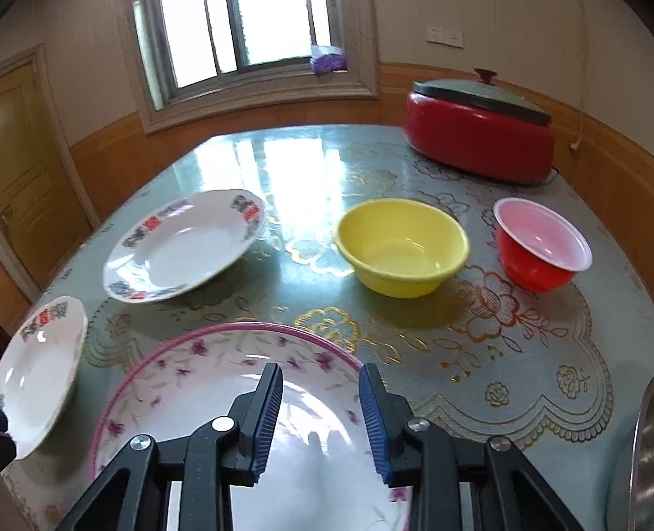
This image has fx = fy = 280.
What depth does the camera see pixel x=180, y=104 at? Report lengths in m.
1.295 m
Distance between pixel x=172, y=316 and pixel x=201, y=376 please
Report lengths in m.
0.090 m
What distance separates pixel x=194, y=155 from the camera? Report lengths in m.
0.644 m
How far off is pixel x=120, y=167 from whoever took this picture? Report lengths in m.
1.592 m
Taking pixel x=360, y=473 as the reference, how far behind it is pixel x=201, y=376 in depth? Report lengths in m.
0.054 m
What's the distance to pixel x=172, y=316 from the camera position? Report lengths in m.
0.237 m
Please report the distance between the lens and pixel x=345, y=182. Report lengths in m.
0.413 m
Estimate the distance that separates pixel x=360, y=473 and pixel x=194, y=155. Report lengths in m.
0.755 m
